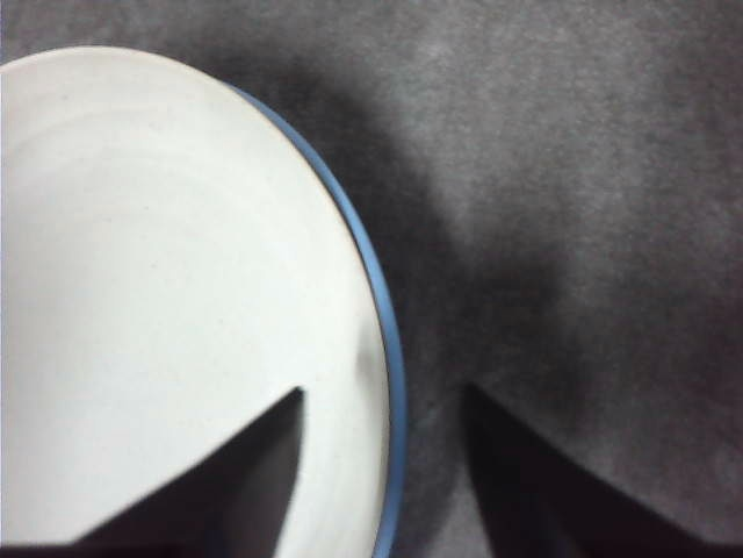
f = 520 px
[request] does the white plate at (151, 267) fall within 9 in of gripper tips
[reply] yes
